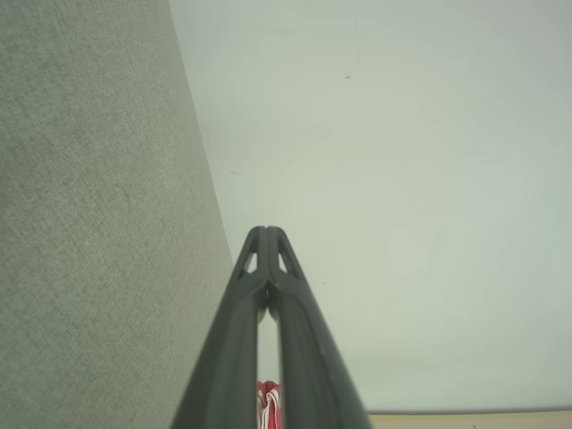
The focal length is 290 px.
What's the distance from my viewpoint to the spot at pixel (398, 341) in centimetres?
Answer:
Around 90.0cm.
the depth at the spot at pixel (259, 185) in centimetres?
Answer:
Around 65.9cm.
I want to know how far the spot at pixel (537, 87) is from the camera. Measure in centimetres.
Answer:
Around 56.6cm.
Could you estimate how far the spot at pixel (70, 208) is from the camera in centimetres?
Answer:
Around 15.4cm.
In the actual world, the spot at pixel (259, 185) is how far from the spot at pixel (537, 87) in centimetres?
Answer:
Around 56.1cm.
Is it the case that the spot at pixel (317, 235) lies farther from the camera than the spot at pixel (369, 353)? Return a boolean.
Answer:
False
